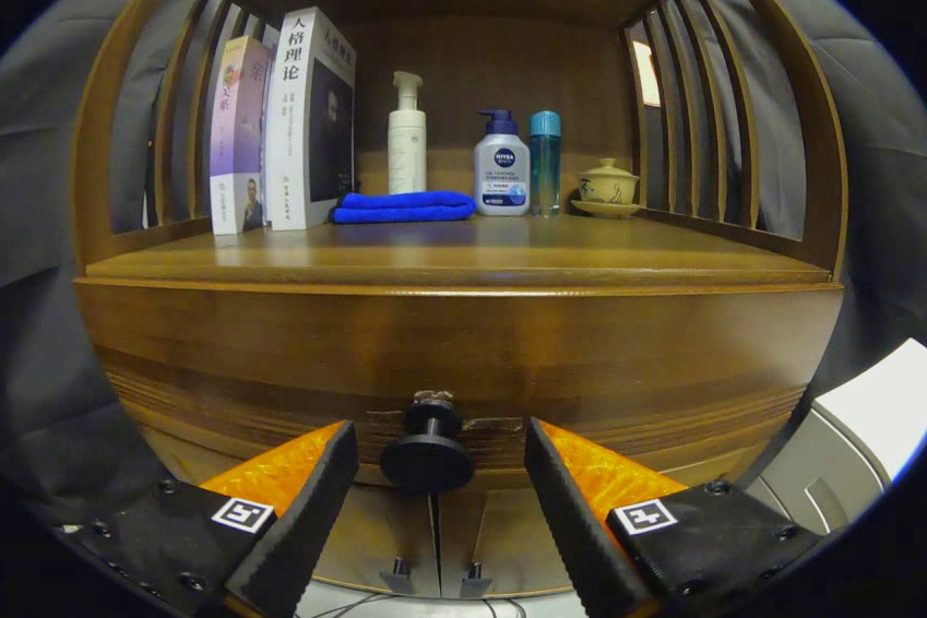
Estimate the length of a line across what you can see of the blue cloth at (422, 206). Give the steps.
Actual span ≈ 13.1 cm
Endpoints: (335, 209), (474, 205)
Apparent span = √((474 − 335)² + (209 − 205)²) = 139 px
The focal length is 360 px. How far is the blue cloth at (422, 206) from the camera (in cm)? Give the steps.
Distance from the camera = focal length × actual span ÷ apparent span = 360 × 13.1 ÷ 139 = 33.9 cm
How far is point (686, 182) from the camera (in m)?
0.33
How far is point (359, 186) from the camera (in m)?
0.46
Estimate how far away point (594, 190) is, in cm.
38.2
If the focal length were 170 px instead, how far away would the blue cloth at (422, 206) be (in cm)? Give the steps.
Distance from the camera = focal length × actual span ÷ apparent span = 170 × 13.1 ÷ 139 = 16.0 cm
